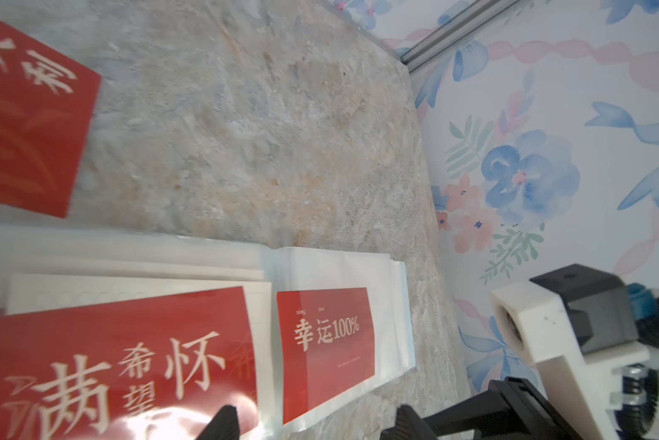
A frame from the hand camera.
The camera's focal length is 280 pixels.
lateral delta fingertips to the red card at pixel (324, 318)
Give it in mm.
7 mm right
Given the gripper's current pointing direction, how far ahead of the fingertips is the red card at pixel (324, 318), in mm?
150 mm
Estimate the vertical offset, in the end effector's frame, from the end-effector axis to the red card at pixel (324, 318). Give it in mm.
82 mm down
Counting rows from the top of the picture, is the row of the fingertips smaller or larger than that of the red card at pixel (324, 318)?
larger
